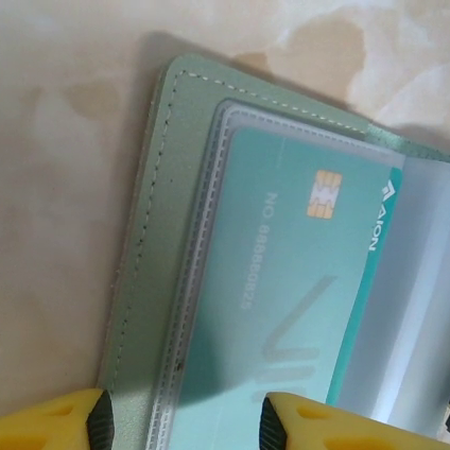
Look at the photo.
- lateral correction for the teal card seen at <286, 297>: right
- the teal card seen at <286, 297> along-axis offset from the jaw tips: 0.7 inches
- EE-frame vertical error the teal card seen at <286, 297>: up: 0.7 inches
